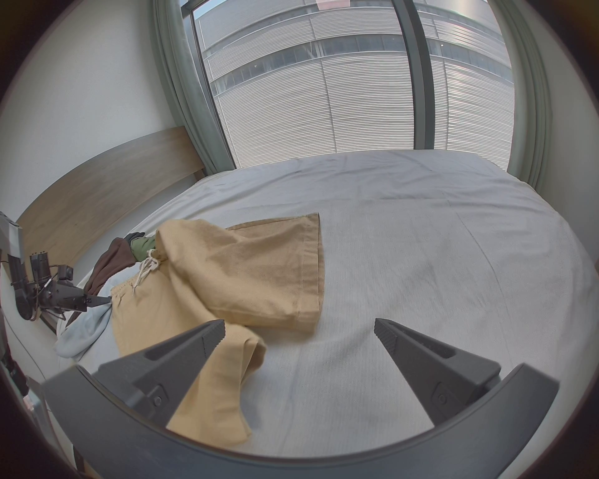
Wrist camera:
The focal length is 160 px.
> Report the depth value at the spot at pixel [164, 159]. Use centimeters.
That's 82.8 cm.
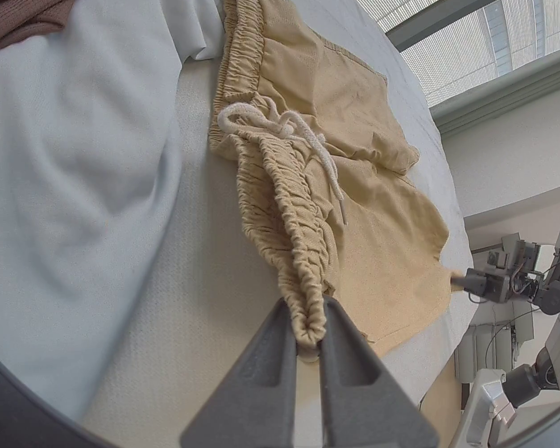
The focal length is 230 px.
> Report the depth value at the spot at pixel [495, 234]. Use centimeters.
That's 171.4 cm.
